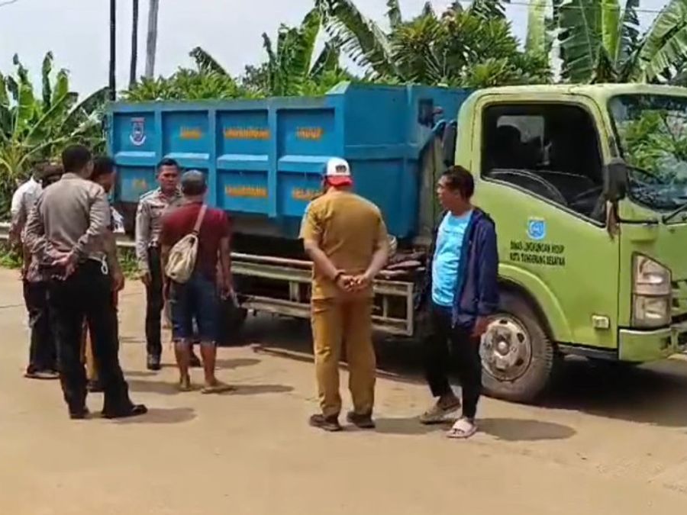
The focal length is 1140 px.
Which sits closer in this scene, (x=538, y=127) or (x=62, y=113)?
(x=538, y=127)

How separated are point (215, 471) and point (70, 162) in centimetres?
244

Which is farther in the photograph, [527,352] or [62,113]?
[62,113]

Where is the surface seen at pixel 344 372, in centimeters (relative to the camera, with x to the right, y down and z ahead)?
(1, 93, 922)

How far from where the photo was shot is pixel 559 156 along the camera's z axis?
7.84m

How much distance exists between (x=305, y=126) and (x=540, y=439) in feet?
11.0

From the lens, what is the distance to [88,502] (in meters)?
5.91

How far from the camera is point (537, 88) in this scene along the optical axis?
793 cm

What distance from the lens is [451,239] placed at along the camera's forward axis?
7061mm

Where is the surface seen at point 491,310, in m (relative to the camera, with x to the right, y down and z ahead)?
(0.90, 0.32, 6.90)

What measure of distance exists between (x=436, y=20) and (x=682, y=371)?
22.6 feet

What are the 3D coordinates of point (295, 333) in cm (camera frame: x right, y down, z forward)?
(-48, 76, 1132)

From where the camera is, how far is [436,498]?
19.4 feet

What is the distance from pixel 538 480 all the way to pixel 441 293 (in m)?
1.40

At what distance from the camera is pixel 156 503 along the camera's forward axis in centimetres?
588

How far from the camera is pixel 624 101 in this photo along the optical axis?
7676mm

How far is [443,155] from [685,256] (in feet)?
6.54

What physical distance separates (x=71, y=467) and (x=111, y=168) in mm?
2278

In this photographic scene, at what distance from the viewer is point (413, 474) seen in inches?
250

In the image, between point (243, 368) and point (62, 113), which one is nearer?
point (243, 368)

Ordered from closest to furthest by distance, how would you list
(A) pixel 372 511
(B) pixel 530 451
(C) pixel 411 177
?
1. (A) pixel 372 511
2. (B) pixel 530 451
3. (C) pixel 411 177

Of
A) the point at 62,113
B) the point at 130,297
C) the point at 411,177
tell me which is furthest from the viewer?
the point at 62,113

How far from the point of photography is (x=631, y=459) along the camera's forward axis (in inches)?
261
